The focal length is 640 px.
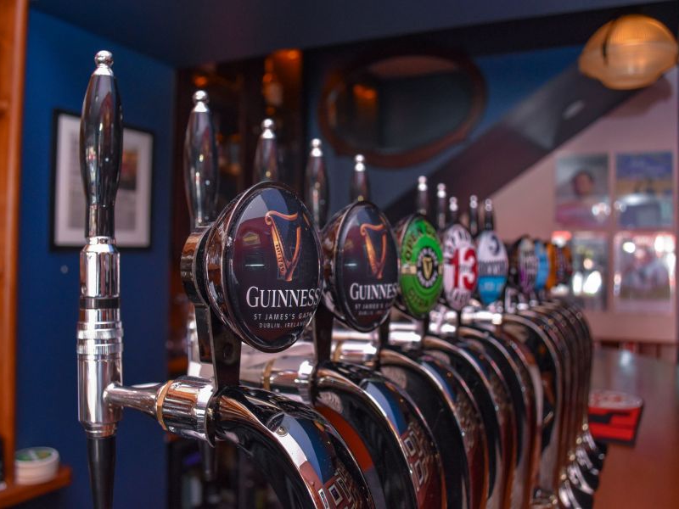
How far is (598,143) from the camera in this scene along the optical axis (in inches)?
207

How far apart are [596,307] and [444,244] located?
484 cm

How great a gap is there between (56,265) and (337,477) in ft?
7.07

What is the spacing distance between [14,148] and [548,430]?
166 centimetres

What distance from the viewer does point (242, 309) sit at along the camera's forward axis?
20.9 inches

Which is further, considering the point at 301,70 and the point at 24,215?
the point at 301,70

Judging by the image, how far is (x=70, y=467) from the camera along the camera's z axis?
2.32 meters

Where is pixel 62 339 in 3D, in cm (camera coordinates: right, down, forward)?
(-105, 32, 241)

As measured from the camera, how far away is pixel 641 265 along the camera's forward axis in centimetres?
523

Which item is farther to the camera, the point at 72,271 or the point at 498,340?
the point at 72,271

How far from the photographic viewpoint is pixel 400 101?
5.01m

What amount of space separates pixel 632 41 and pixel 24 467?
3.16 m

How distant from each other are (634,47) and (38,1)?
265 centimetres

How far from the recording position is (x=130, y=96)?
8.89 ft

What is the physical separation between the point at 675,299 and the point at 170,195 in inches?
166

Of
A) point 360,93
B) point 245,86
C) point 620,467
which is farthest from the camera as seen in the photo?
point 360,93

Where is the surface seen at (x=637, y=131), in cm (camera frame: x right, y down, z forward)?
(241, -100, 521)

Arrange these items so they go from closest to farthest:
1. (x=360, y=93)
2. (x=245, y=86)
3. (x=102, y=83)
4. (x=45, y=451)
(x=102, y=83)
(x=45, y=451)
(x=245, y=86)
(x=360, y=93)

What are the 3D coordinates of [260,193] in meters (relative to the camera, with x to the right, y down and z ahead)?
(-0.07, -0.05, 0.55)

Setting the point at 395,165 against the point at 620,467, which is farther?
the point at 395,165

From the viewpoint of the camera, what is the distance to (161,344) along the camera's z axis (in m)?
2.95

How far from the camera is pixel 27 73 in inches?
90.0

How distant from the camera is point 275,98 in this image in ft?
14.6
